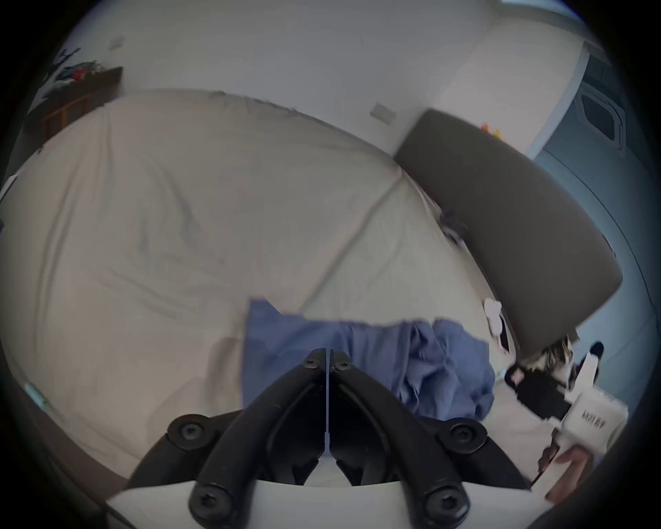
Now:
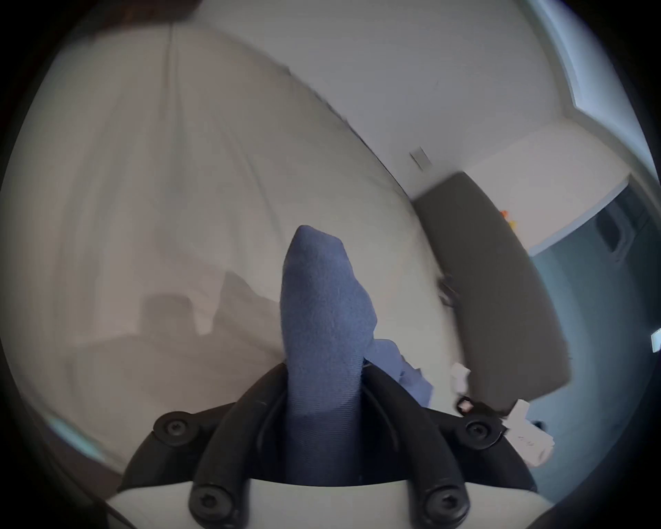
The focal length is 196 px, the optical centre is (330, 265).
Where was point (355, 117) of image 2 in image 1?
[300, 100]
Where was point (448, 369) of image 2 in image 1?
[481, 310]
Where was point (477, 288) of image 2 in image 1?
[487, 214]
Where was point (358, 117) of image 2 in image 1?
[303, 98]
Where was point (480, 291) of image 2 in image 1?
[492, 215]
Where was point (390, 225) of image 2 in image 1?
[356, 176]
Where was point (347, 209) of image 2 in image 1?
[286, 170]
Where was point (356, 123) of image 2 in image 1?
[304, 104]
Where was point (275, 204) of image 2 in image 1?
[188, 186]
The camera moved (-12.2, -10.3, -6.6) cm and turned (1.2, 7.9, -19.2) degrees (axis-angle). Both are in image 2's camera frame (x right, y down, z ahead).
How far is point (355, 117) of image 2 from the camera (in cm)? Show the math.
Match in image 1: (300, 100)
Lens distortion: too large to triangulate
Estimated depth ≈ 101.2 cm
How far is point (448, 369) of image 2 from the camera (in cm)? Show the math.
Match in image 1: (481, 310)
Lens distortion: too large to triangulate
Estimated depth ≈ 52.5 cm
